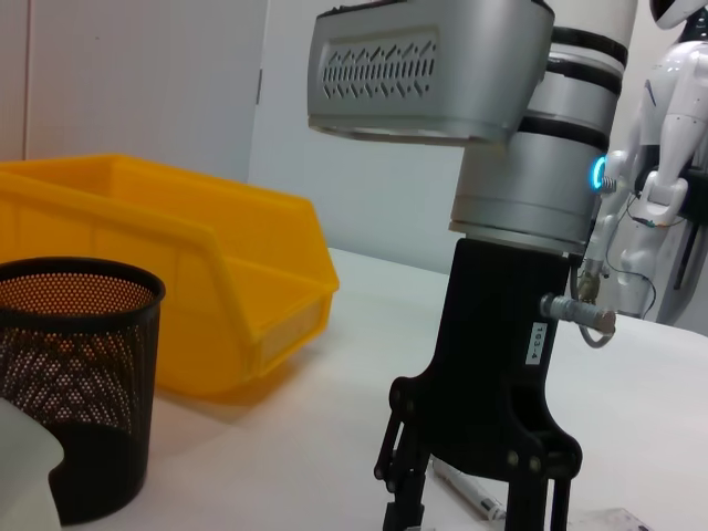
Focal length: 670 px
Question: What is the range offset of point (x=20, y=40) behind point (x=410, y=388)? Answer in a sentence.
Answer: It's 219 mm deeper.

Question: Say the depth of the pen holder at (x=73, y=388). Tell me briefly.
Answer: 300 mm or so.

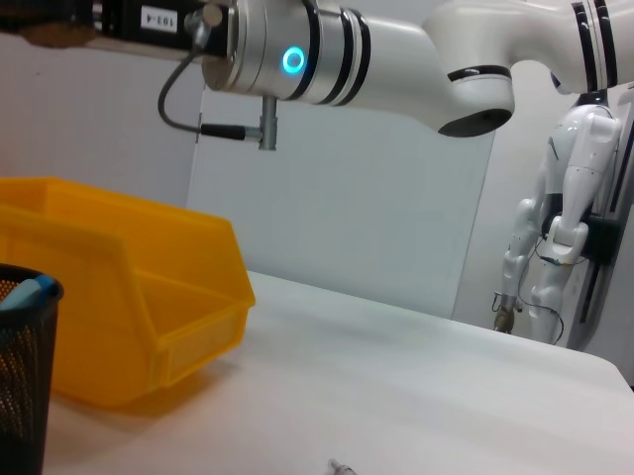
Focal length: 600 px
Question: What is the range offset of point (x=480, y=304) behind point (x=293, y=150)? Answer in a sentence.
Answer: It's 1599 mm deeper.

Question: Say the depth of the yellow trash can at (x=120, y=298). Tell me briefly.
Answer: 372 mm or so.

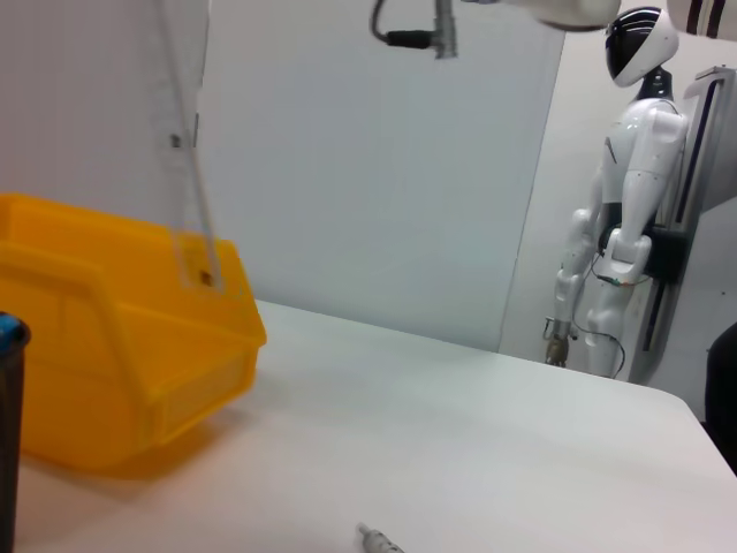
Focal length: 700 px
Question: What is the range offset of point (x=668, y=186) behind the yellow can at (x=115, y=380)? Answer in a sentence.
Answer: It's 1399 mm deeper.

Question: Say the depth of point (x=101, y=63). Tell me briefly.
Answer: 650 mm or so.

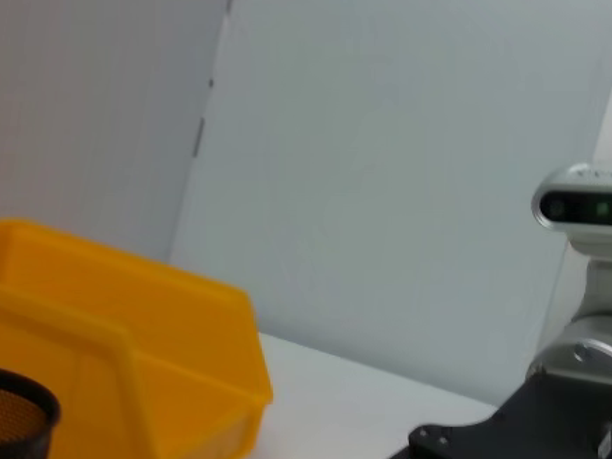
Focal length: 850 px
Question: What is the range offset of point (x=429, y=364) behind point (x=121, y=10)? Answer in a sentence.
Answer: It's 148 mm deeper.

Question: Say the depth of the yellow can at (x=116, y=385). Tell me briefly.
Answer: 428 mm or so.

